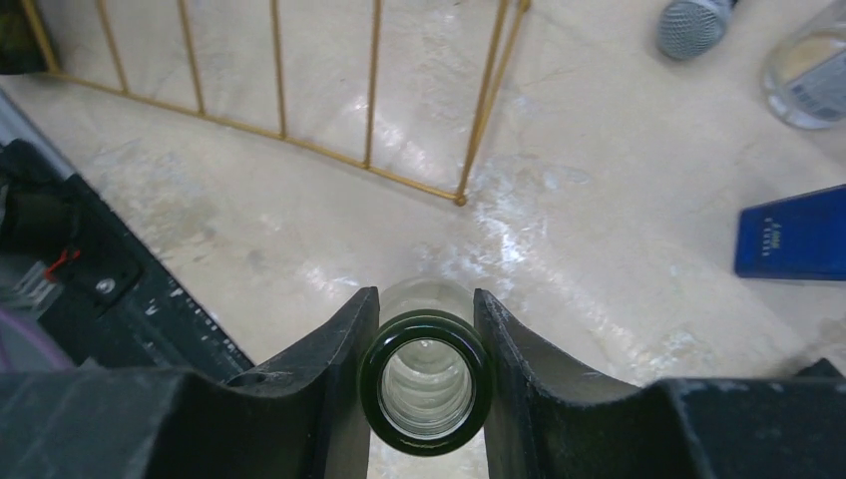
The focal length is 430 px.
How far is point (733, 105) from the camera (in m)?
0.37
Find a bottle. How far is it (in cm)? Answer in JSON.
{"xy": [806, 62], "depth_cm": 31.4}
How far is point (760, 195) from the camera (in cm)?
36.2
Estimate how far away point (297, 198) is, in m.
0.41
